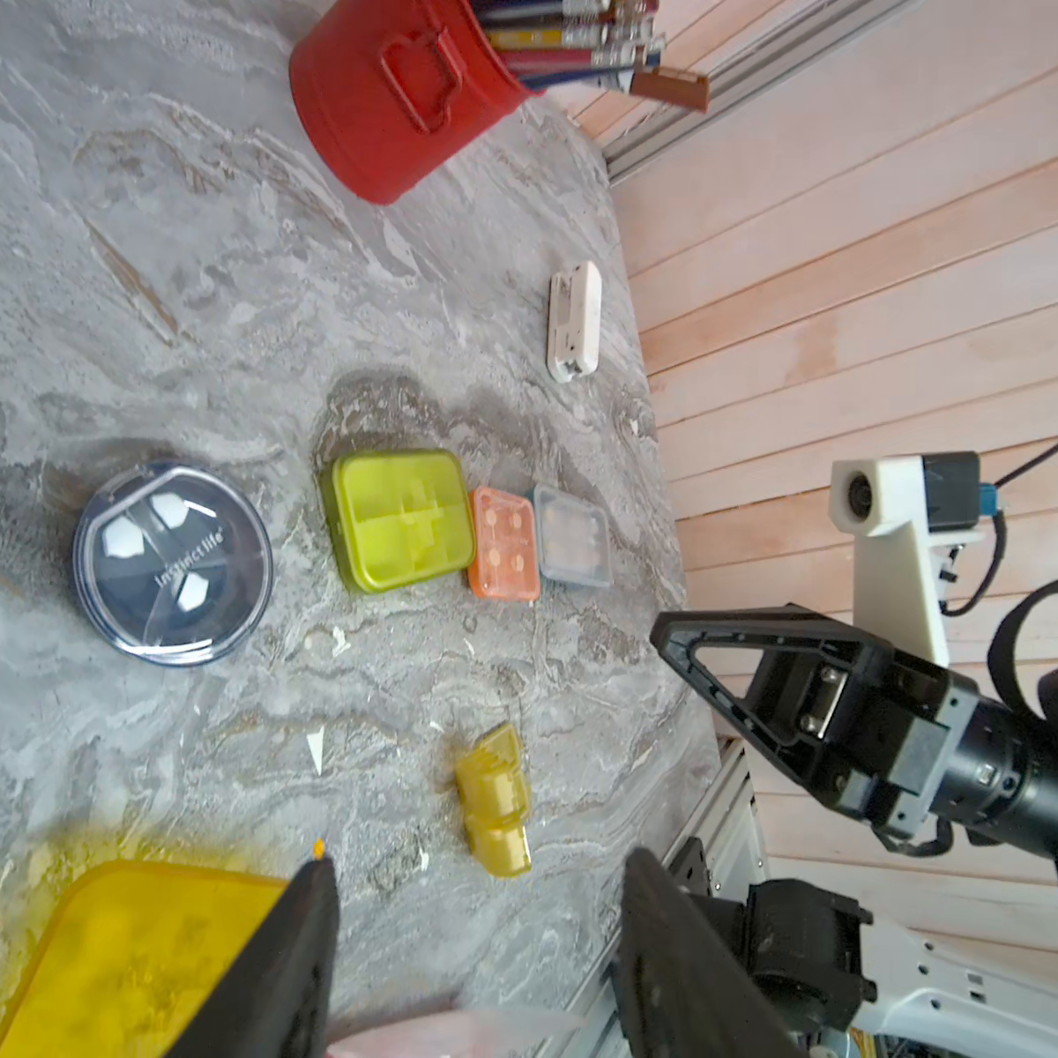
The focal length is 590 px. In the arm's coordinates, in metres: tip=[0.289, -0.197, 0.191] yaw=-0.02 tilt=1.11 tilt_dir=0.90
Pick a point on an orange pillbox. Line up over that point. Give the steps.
Orange pillbox: pixel (502, 570)
Going straight down, the gripper lands at: (77, 814)
Error right in the picture ≈ 0.216 m
Error up in the picture ≈ 0.124 m
Picture right, in the arm's axes = (cos(yaw), sin(yaw)) = (cos(-0.02), sin(-0.02)) = (1.000, -0.020)
Picture up, in the arm's axes = (-sin(yaw), cos(yaw)) = (0.020, 1.000)
Move = error right · picture right + error up · picture up = 0.216 · (1.000, -0.020) + 0.124 · (0.020, 1.000) = (0.218, 0.120) m
New position = tip + move = (0.289, -0.197) + (0.218, 0.120) = (0.507, -0.077) m
Distance to move = √(0.218² + 0.120²) = 0.249 m
Already lined up (within 0.02 m)? 0.249 ≥ 0.02, so no
